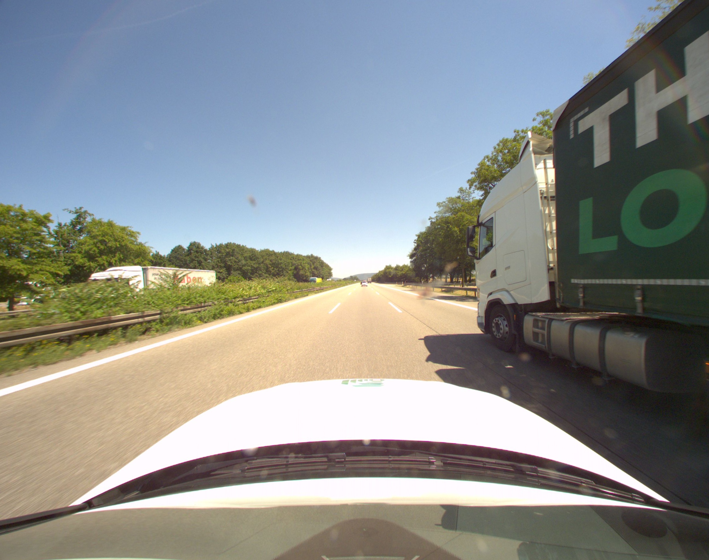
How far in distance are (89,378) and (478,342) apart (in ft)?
24.8

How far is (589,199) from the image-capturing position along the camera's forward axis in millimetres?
3338

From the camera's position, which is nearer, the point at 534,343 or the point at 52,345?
the point at 534,343

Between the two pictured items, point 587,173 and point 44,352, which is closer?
point 587,173

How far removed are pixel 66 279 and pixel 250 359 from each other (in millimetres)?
39495

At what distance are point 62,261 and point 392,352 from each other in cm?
4014

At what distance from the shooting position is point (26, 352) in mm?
5200

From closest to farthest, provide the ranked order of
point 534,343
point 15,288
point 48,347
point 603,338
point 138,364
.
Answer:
point 603,338
point 534,343
point 138,364
point 48,347
point 15,288

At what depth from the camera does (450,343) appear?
20.7 ft

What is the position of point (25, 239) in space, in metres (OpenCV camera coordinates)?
(-30.76, -3.56, 24.40)

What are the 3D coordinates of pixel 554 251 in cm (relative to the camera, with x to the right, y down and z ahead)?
(292, -39, 398)

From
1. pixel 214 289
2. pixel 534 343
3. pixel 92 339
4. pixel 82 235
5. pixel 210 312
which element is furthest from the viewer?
pixel 82 235

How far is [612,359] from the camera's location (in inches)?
122

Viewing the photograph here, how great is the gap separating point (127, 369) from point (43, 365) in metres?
2.11

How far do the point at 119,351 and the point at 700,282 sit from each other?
9483mm

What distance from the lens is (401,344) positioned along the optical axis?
628 centimetres

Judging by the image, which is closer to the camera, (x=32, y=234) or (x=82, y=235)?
(x=32, y=234)

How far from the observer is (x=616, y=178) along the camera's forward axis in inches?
117

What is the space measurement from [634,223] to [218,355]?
689 centimetres

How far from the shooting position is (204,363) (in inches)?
202

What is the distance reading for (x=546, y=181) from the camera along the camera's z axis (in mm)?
4141

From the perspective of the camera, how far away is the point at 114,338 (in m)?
6.79

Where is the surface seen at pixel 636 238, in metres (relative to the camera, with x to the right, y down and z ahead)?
(2.88, -0.41, 2.75)
